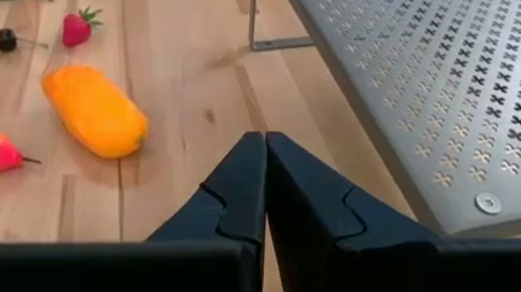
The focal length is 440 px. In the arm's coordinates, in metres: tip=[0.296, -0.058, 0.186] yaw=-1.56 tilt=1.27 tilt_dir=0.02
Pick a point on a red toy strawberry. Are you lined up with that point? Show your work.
Red toy strawberry: pixel (79, 23)
Going straight down, the gripper lands: below the picture
Error right in the picture: about -0.181 m
Error up in the picture: about 0.336 m
Picture right, in the arm's axes = (cos(yaw), sin(yaw)) = (cos(-1.56), sin(-1.56)) = (0.011, -1.000)
Picture up, in the arm's axes = (-sin(yaw), cos(yaw)) = (1.000, 0.011)
Move = error right * picture right + error up * picture up = -0.181 * (0.011, -1.000) + 0.336 * (1.000, 0.011) = (0.334, 0.185) m
New position = tip + move = (0.296, -0.058) + (0.334, 0.185) = (0.630, 0.127) m
Length of the move = sqrt(0.334^2 + 0.185^2) = 0.382 m
Lined up (within 0.02 m)? 0.382 >= 0.02, so no
